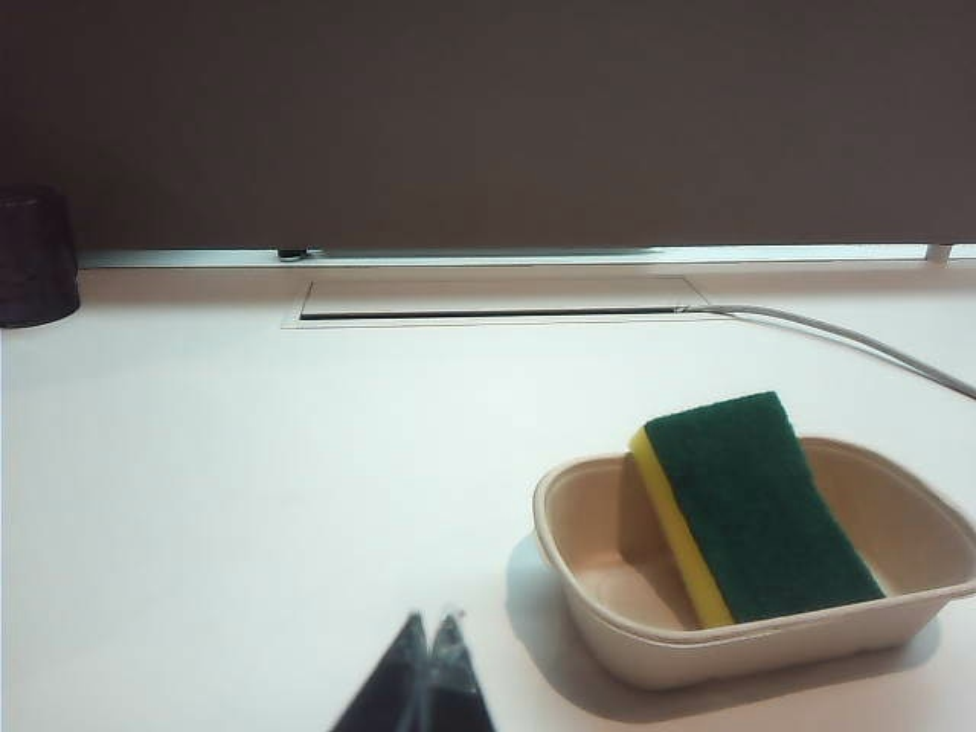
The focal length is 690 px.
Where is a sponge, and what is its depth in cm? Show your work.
Location: (760, 548)
Edges: (671, 547), (816, 488)
Apparent size = sqrt((816 - 671)^2 + (547 - 488)^2) = 157 px
Physical size: about 6.8 cm
Depth = focal length * physical size / apparent size = 690 * 6.8 / 157 = 29.9 cm
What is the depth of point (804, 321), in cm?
60.4
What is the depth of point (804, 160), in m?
0.673
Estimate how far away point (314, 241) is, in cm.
66.7
